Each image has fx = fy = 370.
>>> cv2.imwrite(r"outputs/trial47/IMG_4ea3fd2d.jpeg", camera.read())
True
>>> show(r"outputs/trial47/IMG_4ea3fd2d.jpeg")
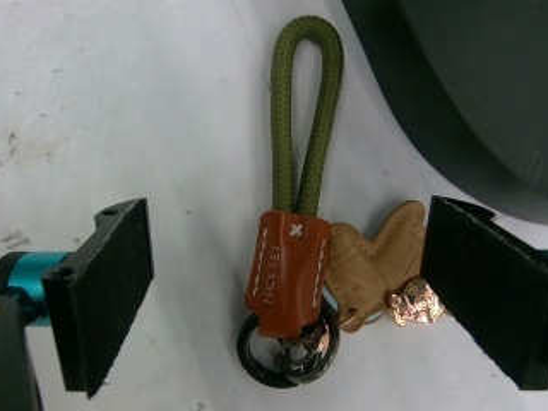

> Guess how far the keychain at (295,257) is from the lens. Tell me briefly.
The estimated depth of the keychain at (295,257) from the camera is 11.4 centimeters.
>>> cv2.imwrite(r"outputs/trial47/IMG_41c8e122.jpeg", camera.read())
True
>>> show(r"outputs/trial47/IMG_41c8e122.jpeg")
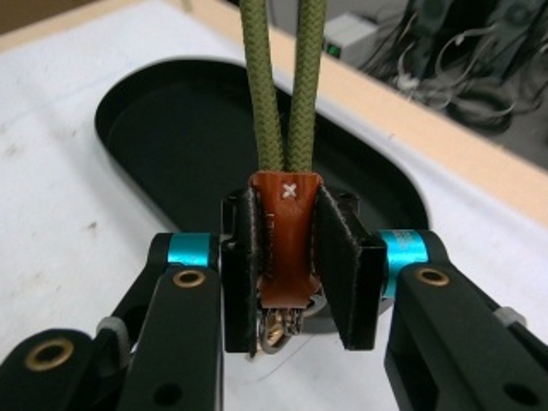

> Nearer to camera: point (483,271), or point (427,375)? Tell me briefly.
In the depth comparison of point (483,271) and point (427,375), the closer one is point (427,375).
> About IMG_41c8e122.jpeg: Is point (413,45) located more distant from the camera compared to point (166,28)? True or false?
True
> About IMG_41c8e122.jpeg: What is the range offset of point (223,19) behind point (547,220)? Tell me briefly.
Compared with point (547,220), point (223,19) is farther from the lens by 17.7 centimeters.
